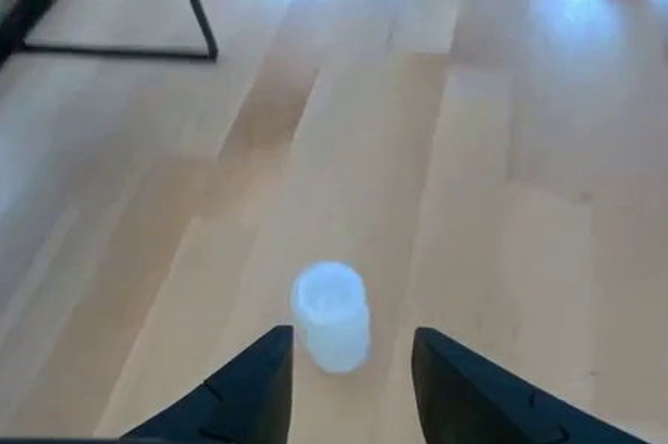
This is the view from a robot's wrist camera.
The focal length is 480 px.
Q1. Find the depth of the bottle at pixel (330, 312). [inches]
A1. It's about 7.7 inches away.

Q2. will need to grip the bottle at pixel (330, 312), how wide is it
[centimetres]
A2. Roughly 3.3 centimetres.

